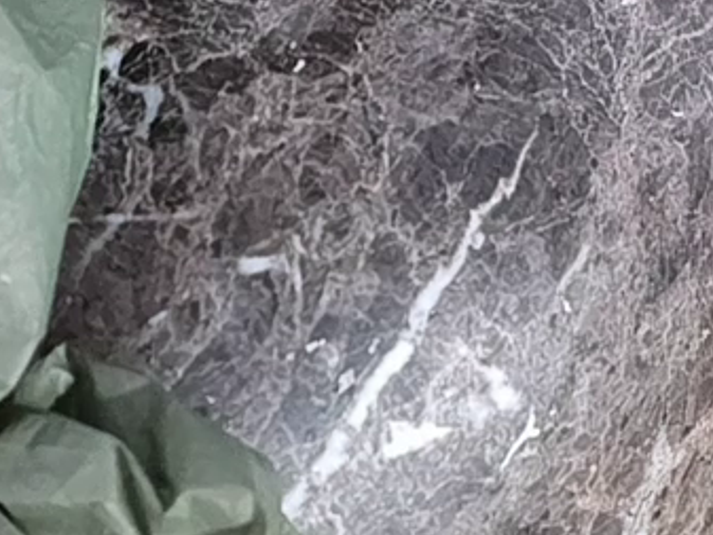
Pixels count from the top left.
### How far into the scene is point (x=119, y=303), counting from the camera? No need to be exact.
138 mm

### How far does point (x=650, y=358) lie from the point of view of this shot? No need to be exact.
212 mm

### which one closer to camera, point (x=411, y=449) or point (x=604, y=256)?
point (x=411, y=449)

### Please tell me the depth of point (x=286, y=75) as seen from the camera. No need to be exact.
157 mm

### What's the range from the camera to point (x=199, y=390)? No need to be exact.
145 mm

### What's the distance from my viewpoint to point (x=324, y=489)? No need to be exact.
158 mm

